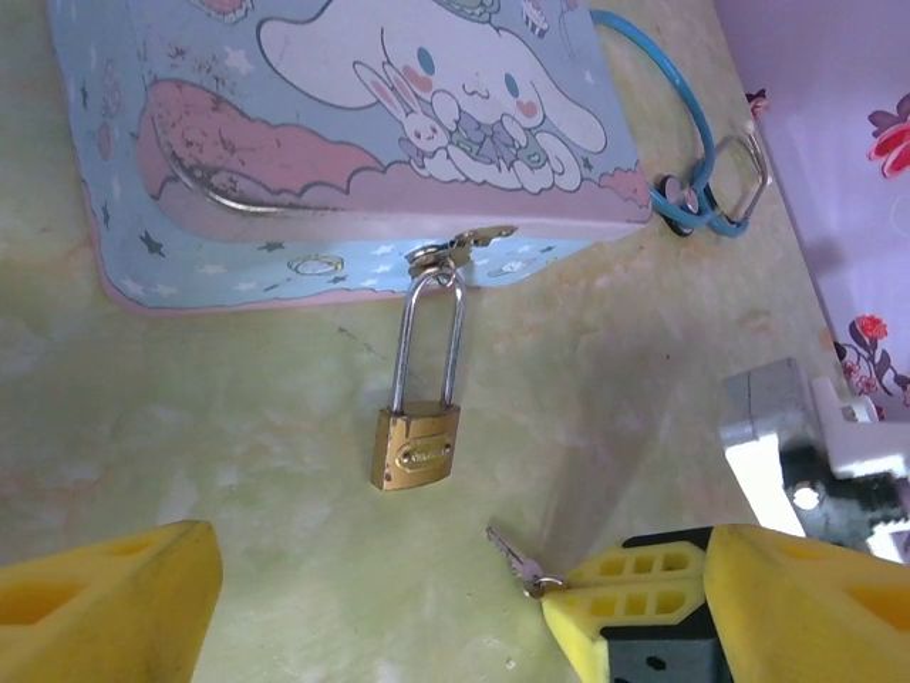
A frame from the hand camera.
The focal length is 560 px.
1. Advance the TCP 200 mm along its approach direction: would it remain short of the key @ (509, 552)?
No
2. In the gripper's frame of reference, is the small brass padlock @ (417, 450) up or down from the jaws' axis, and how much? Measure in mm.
47 down
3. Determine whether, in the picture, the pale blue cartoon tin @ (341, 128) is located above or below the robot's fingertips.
Above
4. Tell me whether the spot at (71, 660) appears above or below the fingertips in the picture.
Below
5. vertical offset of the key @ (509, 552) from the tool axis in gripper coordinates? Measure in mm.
105 down
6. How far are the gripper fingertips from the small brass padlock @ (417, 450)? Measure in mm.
87
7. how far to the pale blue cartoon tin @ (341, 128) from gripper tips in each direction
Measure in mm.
27 left, 53 up and 60 forward
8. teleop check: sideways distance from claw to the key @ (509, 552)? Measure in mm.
19 right
